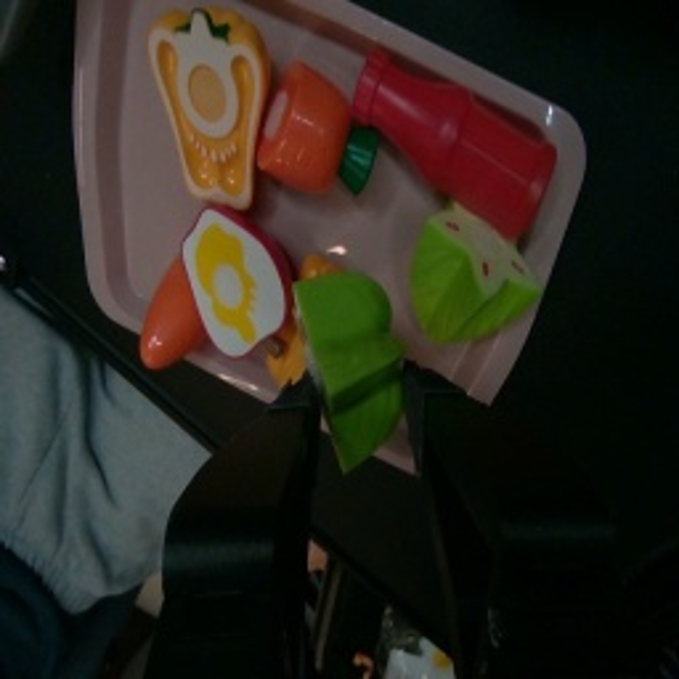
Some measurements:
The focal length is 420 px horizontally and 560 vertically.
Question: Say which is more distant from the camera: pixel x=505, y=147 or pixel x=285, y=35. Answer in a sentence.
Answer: Pixel x=285, y=35 is the farther one.

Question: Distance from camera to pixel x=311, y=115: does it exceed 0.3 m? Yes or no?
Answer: no

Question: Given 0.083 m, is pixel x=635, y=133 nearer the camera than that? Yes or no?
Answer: no

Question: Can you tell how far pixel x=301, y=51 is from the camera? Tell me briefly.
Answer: Estimated at 0.163 m.

